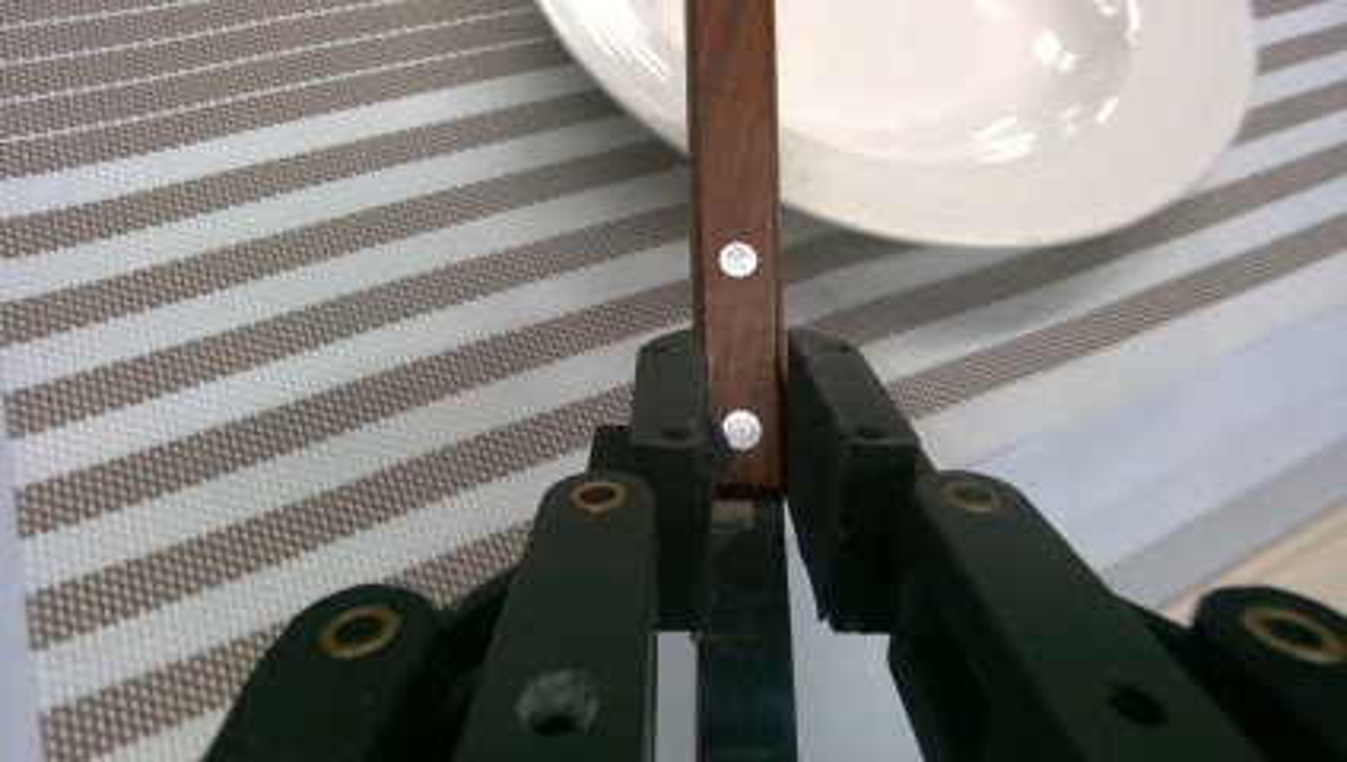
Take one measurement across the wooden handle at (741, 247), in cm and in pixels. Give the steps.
Real size ~ 1.2 cm
Edges: (695, 249), (777, 247)
Size in the image = sqrt((777 - 695)**2 + (249 - 247)**2) = 82 px
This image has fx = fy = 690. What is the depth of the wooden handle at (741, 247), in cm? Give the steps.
Distance = focal length * real size / size in the image = 690 * 1.2 / 82 = 10.1 cm
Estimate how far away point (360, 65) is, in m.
0.194
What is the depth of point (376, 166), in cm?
18.1
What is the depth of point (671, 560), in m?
0.078
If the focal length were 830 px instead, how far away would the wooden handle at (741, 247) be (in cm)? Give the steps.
Distance = focal length * real size / size in the image = 830 * 1.2 / 82 = 12.1 cm
